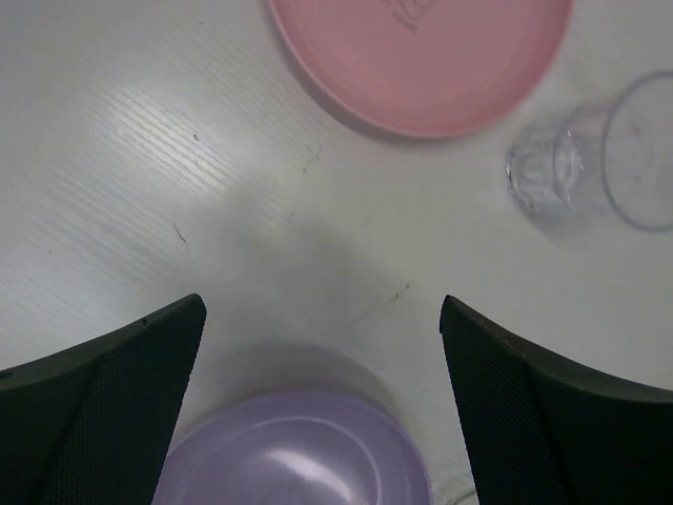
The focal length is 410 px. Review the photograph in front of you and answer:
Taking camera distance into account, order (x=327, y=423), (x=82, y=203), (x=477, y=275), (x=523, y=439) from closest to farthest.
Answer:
1. (x=523, y=439)
2. (x=82, y=203)
3. (x=327, y=423)
4. (x=477, y=275)

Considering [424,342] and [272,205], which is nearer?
[272,205]

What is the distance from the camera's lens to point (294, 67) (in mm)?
250

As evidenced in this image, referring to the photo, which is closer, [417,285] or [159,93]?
[159,93]

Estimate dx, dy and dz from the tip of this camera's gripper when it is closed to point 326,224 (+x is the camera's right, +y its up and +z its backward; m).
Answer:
(0.000, 0.037, -0.116)

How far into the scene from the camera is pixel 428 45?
266 millimetres

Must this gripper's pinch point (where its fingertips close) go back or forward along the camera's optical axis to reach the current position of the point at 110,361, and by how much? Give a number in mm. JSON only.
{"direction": "back", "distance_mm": 62}

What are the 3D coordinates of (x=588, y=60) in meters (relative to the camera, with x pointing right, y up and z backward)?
(0.182, 0.141, -0.295)

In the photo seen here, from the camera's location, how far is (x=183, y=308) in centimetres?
12.8

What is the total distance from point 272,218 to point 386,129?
8.7 cm

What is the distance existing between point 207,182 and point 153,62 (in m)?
0.07

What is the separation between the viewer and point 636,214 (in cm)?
24.2

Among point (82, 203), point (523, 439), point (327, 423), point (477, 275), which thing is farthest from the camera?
point (477, 275)

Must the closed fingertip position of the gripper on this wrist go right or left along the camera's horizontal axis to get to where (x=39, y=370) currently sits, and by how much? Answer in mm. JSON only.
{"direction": "left", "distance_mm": 51}

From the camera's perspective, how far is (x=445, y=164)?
27.9 cm

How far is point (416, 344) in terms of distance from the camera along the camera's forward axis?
0.954 ft

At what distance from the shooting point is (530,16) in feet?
0.92

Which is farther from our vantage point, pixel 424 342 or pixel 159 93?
pixel 424 342

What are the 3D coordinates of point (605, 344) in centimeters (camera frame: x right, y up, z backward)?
(21.7, -7.1, -33.0)

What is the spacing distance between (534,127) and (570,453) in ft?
0.91

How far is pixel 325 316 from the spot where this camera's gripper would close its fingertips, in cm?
12.5

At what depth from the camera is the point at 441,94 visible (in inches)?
10.64

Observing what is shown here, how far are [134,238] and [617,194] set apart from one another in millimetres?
293

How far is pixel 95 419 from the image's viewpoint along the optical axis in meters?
0.08

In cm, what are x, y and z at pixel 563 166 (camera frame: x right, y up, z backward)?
(15.1, 5.9, -27.2)

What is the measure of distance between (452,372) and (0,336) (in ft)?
0.81

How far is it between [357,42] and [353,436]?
0.26m
